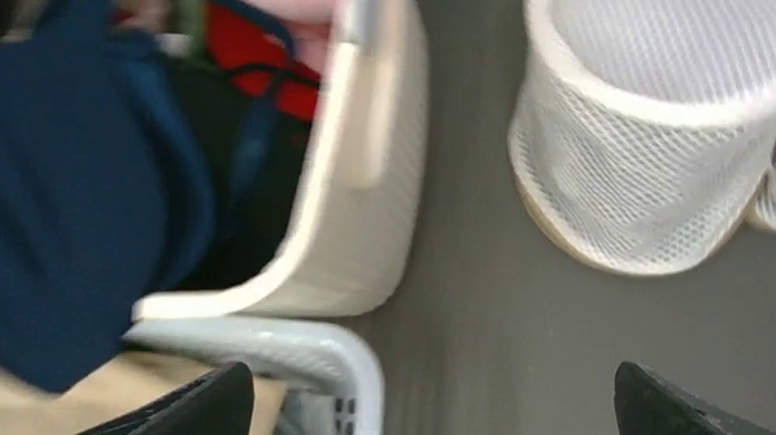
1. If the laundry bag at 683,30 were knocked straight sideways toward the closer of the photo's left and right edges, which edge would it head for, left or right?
Right
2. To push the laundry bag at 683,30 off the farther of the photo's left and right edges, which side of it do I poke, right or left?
Right
